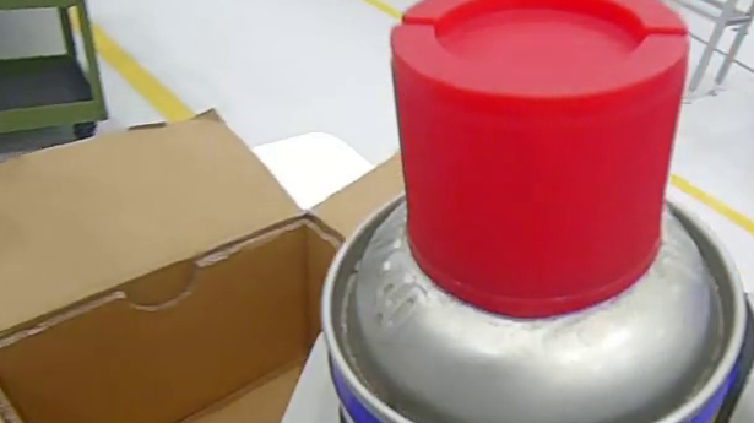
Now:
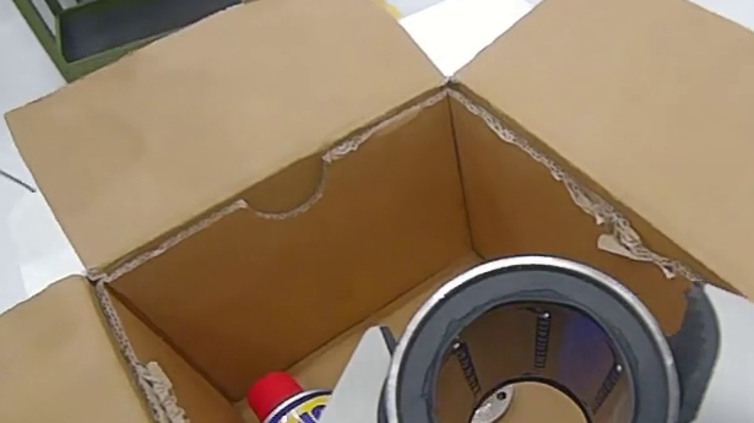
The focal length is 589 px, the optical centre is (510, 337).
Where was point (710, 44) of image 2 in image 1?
hidden
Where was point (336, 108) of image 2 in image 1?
[209, 225]
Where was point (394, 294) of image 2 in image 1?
[228, 391]
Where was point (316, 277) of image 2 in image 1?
[168, 366]
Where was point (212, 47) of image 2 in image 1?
[95, 163]
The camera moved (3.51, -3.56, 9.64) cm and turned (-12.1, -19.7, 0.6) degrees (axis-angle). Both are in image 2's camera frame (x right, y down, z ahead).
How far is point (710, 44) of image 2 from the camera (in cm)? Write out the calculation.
Match in image 1: hidden, so can't triangulate
Depth by eye ≈ 30.8 cm
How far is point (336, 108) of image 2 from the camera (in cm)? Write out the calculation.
Match in image 1: (209, 225)
Lens distortion: small
Corrected for the turn = (209, 225) rotated by (12.1, 19.7, -0.6) degrees = (422, 110)
Disparity in x = 422 − 336 = 86 px
Pixels from centre = 422 − 510 = -88 px
Depth = (focal length × move right − pixels from centre × move ahead) / disparity = (589 × 3.51 − (-88) × 9.64) / 86 = (2067.39 − (-848.32)) / 86 = 2915.71 / 86 = 33.9 cm
